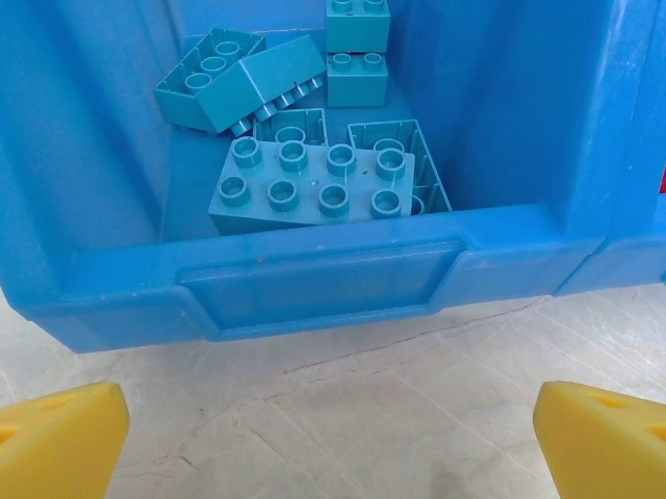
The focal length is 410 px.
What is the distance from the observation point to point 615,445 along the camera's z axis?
0.069 metres

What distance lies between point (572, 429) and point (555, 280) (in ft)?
0.189

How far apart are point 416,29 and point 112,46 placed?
13.4 centimetres

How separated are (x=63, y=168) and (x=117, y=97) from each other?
0.052 metres

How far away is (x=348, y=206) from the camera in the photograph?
4.90 inches

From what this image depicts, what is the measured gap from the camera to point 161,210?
177 mm

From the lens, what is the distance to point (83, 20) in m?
0.125

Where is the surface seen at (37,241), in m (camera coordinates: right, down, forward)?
(-0.066, -0.002, 0.092)

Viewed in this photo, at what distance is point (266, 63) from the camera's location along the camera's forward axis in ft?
0.562

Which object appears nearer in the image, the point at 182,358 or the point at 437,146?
the point at 182,358

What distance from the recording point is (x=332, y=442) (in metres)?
0.130

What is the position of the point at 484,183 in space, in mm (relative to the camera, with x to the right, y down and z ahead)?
(56, -24, 145)

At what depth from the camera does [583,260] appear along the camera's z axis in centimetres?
11.7

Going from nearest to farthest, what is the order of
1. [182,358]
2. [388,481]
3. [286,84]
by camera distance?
[388,481] → [182,358] → [286,84]

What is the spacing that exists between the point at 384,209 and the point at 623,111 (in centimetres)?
6.4

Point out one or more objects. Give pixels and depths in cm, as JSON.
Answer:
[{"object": "light blue legos", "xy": [313, 181], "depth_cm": 13.2}, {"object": "tray wall", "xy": [313, 280], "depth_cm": 11.0}]

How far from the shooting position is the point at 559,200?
0.107 meters

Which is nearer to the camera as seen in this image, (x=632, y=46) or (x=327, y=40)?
(x=632, y=46)
